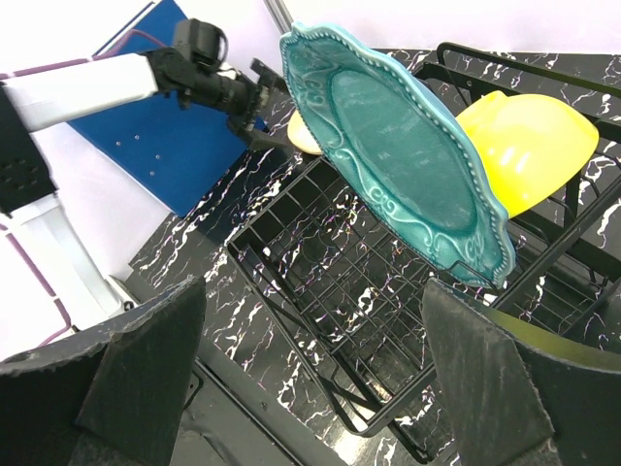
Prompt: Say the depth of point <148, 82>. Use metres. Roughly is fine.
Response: 0.51 m.

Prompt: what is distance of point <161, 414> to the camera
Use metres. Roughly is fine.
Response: 0.11 m.

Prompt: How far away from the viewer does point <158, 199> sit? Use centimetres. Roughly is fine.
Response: 77 cm.

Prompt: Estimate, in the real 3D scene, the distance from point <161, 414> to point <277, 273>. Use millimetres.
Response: 521 mm.

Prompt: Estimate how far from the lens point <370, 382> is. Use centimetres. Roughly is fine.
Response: 48 cm.

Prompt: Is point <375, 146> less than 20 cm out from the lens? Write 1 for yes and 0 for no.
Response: 0

